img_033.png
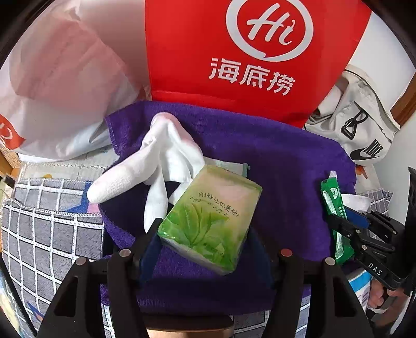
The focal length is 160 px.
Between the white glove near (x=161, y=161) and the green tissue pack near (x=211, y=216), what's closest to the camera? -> the green tissue pack
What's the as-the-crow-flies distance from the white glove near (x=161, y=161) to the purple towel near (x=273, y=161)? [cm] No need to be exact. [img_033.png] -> approximately 15 cm
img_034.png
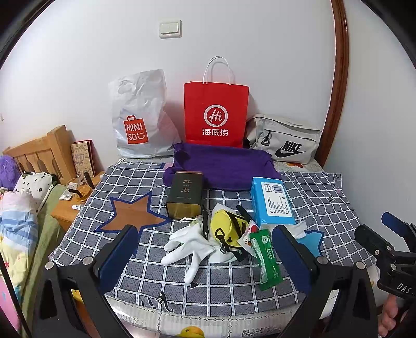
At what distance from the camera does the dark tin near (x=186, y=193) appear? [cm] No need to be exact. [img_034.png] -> approximately 36 cm
